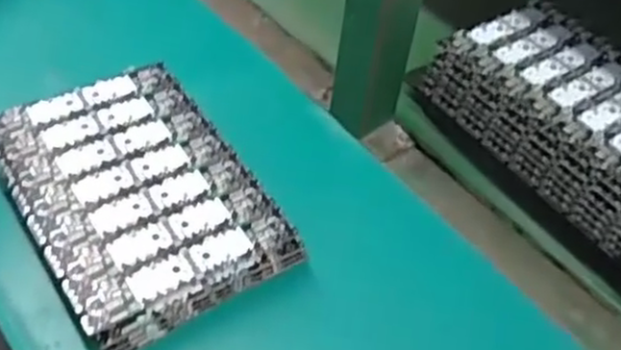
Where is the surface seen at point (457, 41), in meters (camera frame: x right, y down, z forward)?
(0.121, -0.110, 0.597)

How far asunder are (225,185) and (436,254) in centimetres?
16.1

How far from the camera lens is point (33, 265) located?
497mm

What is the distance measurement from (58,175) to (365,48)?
0.239 m

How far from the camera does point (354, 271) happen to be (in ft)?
1.723

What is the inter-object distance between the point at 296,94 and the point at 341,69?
6.9 centimetres

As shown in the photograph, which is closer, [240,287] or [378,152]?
[240,287]

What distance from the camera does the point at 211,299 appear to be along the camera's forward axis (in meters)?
0.477

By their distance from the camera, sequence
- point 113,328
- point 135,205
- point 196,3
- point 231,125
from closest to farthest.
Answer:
point 113,328 → point 135,205 → point 231,125 → point 196,3

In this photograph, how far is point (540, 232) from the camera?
1.898 ft

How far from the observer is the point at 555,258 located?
0.565m

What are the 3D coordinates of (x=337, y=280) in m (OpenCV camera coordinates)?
(0.020, 0.076, 0.522)

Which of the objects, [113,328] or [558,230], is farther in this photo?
[558,230]

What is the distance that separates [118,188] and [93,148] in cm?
4.4

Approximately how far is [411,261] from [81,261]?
231mm

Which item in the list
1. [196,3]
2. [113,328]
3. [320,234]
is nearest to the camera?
[113,328]

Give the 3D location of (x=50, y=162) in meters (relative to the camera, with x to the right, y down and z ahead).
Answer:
(-0.184, -0.009, 0.505)

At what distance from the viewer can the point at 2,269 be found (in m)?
0.491

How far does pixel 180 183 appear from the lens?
503 millimetres

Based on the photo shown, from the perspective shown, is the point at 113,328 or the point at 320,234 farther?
the point at 320,234

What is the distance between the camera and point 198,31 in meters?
0.680

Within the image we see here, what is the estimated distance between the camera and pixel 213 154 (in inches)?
20.65

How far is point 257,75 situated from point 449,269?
0.818ft
